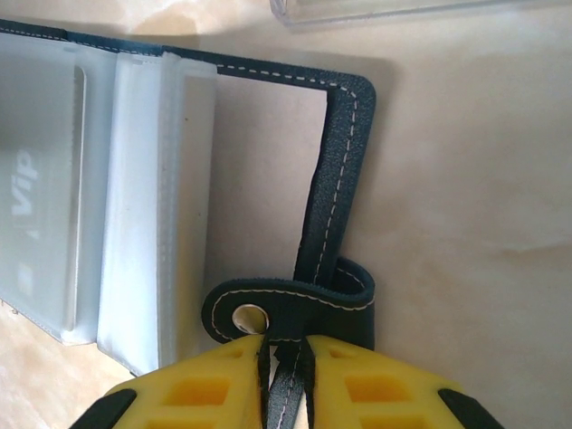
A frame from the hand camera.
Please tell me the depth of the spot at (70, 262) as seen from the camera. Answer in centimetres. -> 11.4
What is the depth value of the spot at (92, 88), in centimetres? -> 10.1
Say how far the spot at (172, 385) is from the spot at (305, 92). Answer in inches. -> 2.7
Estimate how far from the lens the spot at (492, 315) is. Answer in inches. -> 3.0
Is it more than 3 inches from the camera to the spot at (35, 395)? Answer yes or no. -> Yes
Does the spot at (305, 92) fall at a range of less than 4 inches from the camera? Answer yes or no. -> Yes
